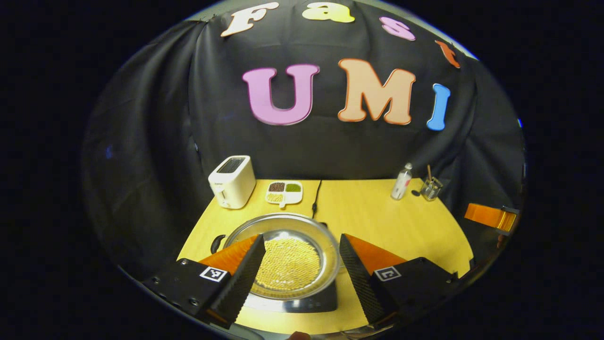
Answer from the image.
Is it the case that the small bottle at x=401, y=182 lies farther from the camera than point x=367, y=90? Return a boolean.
true

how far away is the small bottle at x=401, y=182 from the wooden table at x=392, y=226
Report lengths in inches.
7.9 in

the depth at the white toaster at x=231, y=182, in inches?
16.9 in

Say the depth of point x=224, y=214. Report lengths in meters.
0.477 m

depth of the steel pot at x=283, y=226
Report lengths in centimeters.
37.8 cm

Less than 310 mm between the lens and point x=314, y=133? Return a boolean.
false

